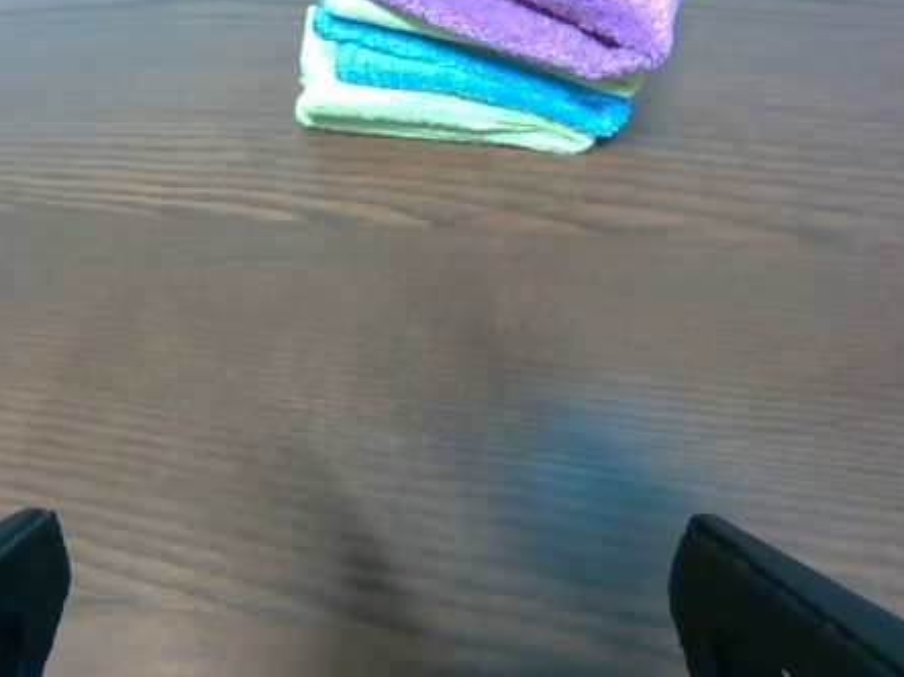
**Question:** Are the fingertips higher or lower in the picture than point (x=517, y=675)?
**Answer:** In the picture, the fingertips appear higher than point (x=517, y=675).

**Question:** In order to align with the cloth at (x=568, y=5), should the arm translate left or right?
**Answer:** Right.

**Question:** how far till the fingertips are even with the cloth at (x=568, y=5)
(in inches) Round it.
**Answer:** Still 9 inches.

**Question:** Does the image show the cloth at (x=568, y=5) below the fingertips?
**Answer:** No.

